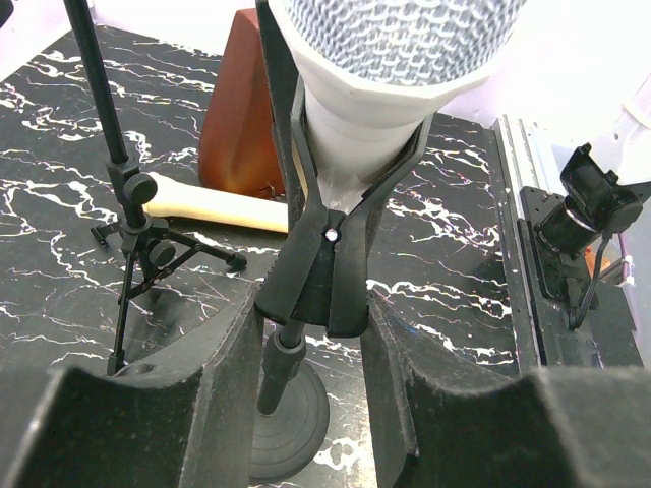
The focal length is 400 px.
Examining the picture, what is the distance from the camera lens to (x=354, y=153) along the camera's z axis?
0.374 feet

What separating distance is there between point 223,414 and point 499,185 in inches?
24.14

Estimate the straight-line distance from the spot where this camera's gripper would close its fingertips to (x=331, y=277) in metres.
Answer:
0.03

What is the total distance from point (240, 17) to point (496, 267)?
0.40 metres

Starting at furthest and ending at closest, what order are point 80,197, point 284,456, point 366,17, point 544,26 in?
1. point 544,26
2. point 80,197
3. point 284,456
4. point 366,17

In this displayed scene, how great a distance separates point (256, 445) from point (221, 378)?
286 millimetres

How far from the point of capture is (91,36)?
0.648ft

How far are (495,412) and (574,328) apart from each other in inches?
20.00

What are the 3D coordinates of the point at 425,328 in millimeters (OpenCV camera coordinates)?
(114, 87, 422)

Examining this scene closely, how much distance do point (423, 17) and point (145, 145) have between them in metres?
0.51

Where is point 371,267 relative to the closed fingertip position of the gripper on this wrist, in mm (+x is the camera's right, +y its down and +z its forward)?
(63, 5, 308)

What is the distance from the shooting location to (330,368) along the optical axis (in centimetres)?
37.7

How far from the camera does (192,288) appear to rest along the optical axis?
40.0 centimetres

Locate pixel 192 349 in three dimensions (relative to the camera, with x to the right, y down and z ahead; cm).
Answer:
(-2.7, 2.2, 8.6)

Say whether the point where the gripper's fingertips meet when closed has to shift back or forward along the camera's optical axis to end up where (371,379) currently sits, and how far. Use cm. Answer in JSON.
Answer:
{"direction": "back", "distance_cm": 3.9}

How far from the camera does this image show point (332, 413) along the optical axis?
35.2 cm

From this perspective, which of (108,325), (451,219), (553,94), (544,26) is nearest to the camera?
(108,325)

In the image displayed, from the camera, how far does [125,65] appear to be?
0.61m

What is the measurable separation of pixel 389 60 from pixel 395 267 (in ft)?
1.31

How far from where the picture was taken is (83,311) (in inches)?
14.39

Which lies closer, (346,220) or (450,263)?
(346,220)

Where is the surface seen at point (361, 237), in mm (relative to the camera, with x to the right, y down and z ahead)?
(13, -3, 119)

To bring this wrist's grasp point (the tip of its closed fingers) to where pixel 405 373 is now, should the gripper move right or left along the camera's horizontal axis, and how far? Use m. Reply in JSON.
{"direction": "right", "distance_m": 0.018}

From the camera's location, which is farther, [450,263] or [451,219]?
[451,219]

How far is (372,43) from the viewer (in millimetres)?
73

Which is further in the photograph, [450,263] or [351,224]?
[450,263]

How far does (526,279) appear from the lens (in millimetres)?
501
